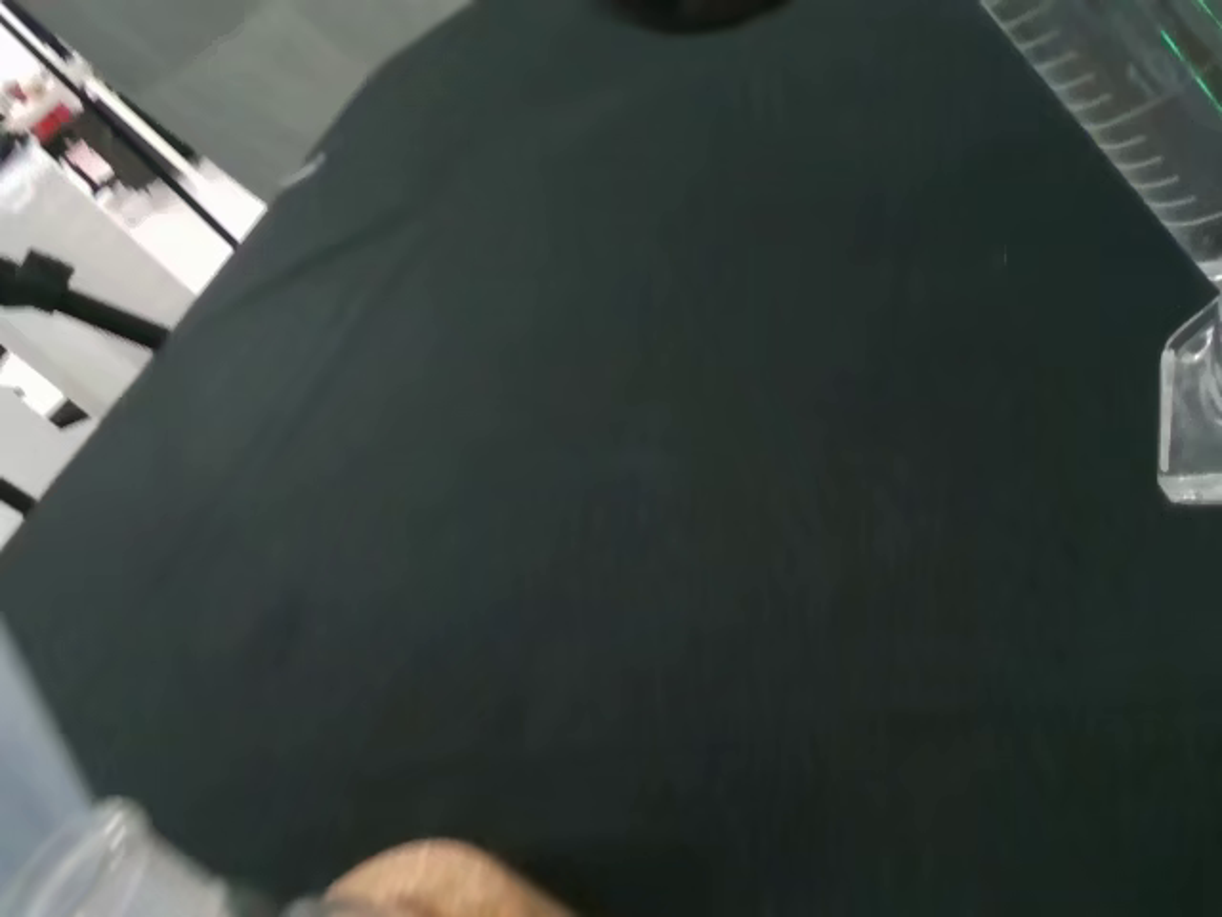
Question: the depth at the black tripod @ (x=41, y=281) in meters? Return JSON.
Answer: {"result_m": 0.760}

